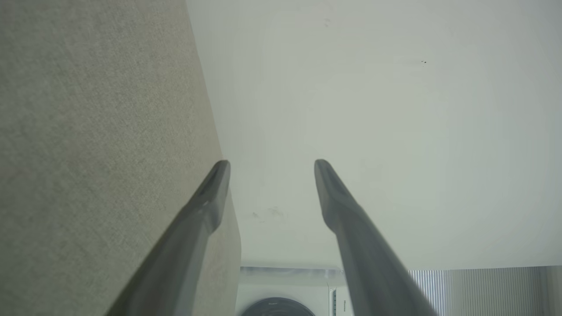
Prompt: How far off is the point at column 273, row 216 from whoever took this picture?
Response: 95.2 cm

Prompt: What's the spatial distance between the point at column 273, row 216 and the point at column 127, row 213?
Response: 81.7 cm

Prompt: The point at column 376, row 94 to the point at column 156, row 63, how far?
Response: 56.7 cm

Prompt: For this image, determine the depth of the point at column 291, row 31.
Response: 51.8 cm

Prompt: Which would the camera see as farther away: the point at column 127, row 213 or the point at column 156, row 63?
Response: the point at column 156, row 63

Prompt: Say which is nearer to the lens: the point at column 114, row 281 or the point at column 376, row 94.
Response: the point at column 114, row 281

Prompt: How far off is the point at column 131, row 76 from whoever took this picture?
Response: 18.1 cm

